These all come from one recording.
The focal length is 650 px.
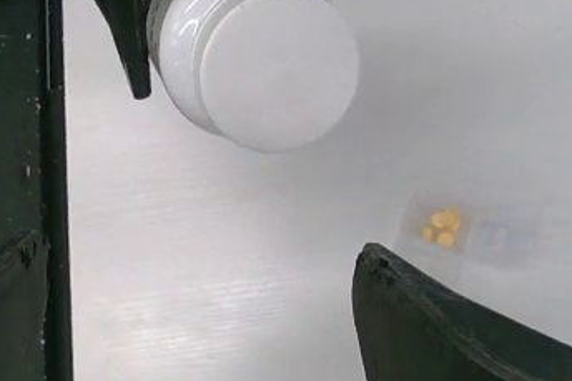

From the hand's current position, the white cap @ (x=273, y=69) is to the right.
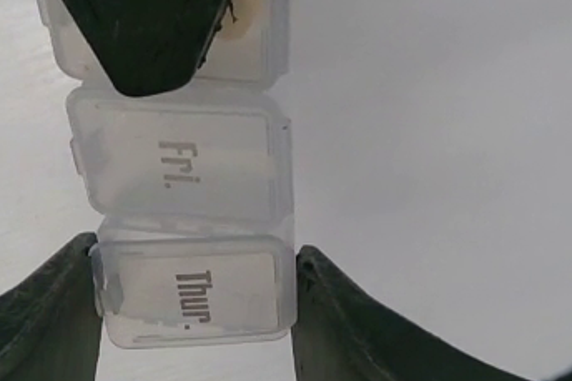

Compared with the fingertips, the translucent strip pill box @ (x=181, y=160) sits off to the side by 2 mm left.
